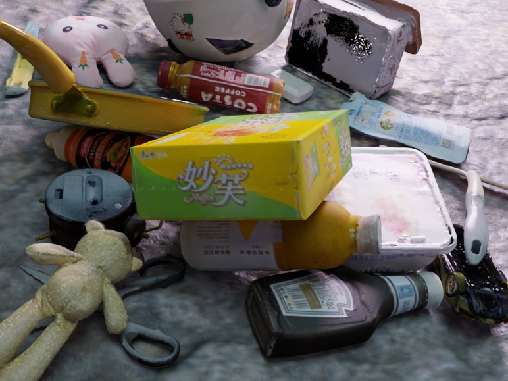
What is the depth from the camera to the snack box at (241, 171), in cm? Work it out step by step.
Edges: (132, 174), (352, 163)
Real size across the view ~ 21.8 cm
Size in the image = sqrt((352 - 132)**2 + (174 - 163)**2) = 220 px
Focal length ~ 600 px
Distance from the camera = focal length * real size / size in the image = 600 * 21.8 / 220 = 59.5 cm
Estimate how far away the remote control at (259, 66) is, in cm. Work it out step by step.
Edges: (242, 60), (308, 98)
Real size across the view ~ 11.8 cm
Size in the image = sqrt((308 - 242)**2 + (98 - 60)**2) = 76 px
Distance from the camera = focal length * real size / size in the image = 600 * 11.8 / 76 = 93.2 cm
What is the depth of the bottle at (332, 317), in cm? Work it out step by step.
Edges: (249, 321), (443, 289)
Real size across the view ~ 18.8 cm
Size in the image = sqrt((443 - 249)**2 + (321 - 289)**2) = 197 px
Distance from the camera = focal length * real size / size in the image = 600 * 18.8 / 197 = 57.3 cm
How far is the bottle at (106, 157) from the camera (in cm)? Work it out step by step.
Edges: (45, 142), (153, 137)
Real size across the view ~ 12.2 cm
Size in the image = sqrt((153 - 45)**2 + (142 - 137)**2) = 108 px
Distance from the camera = focal length * real size / size in the image = 600 * 12.2 / 108 = 67.8 cm
